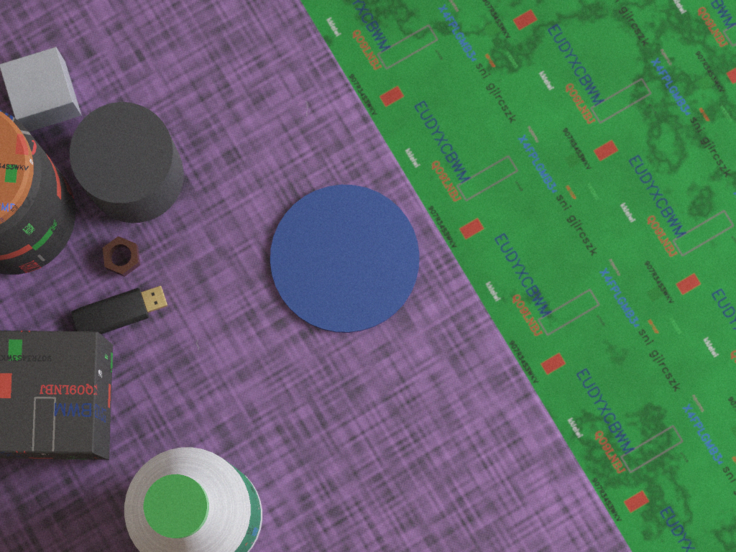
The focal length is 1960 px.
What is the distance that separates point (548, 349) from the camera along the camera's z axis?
1.970m

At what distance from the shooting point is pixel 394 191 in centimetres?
113.1

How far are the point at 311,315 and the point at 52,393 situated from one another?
0.158m

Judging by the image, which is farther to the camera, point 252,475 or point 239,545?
point 252,475

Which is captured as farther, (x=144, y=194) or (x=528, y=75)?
(x=528, y=75)

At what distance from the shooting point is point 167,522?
3.026 feet

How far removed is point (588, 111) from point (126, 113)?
100.1cm

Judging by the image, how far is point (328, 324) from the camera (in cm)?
111.6

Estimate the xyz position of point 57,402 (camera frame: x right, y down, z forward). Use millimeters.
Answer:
(-166, 67, 1049)

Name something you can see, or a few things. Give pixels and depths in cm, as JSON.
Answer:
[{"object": "coaster", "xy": [344, 258], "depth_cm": 112.1}, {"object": "plug", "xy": [118, 310], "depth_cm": 111.3}]

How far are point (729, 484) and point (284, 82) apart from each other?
3.154 ft

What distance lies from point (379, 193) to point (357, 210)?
0.63 inches

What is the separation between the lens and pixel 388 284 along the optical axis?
1.119 m

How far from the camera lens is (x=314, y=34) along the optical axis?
1.145m

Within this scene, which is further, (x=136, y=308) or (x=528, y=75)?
(x=528, y=75)

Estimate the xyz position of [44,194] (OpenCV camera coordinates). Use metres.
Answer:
(-0.169, -0.043, 1.021)

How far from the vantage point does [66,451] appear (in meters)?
1.045

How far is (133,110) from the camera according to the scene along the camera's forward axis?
1.074 meters
